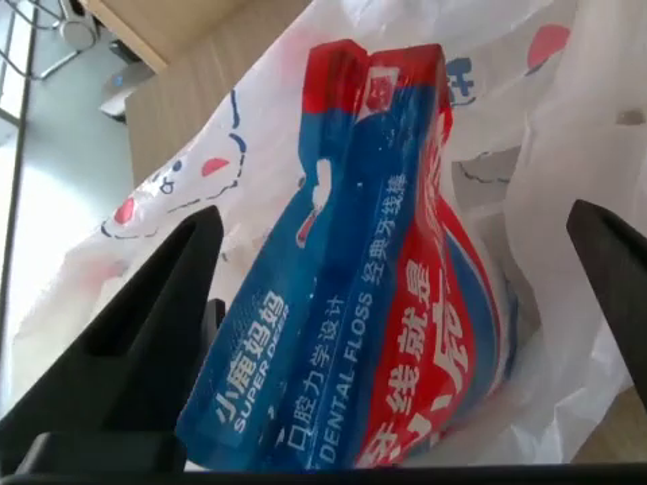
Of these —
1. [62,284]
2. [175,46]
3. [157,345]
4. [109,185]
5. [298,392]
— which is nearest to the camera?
[157,345]

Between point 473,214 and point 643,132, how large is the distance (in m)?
0.116

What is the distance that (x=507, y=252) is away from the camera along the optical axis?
9.28 inches

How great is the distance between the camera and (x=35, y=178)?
2208 millimetres

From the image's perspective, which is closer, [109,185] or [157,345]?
[157,345]

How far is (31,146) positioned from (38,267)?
0.867 meters

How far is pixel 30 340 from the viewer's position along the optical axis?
8.35 inches

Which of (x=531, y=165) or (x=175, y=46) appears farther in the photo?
(x=175, y=46)

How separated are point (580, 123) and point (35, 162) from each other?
103.21 inches

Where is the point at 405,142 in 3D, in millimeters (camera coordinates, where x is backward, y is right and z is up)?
(-128, 24, 30)

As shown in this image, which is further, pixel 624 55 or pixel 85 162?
pixel 85 162

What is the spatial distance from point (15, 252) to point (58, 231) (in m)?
0.261

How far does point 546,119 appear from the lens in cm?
19.2

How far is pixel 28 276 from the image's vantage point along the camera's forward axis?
1867 mm

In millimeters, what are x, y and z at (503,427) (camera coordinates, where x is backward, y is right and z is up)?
(-171, 73, -75)

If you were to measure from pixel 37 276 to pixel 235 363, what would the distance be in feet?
6.749

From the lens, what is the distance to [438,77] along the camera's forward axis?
0.136 m

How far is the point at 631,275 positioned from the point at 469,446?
121 millimetres

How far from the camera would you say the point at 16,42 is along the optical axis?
2826mm

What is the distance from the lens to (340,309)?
0.367 feet

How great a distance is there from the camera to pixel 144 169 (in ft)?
1.501

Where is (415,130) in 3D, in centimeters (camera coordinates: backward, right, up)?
(-13.0, 2.8, 3.4)

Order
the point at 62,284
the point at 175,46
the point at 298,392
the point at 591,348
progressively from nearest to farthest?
the point at 298,392 → the point at 591,348 → the point at 62,284 → the point at 175,46
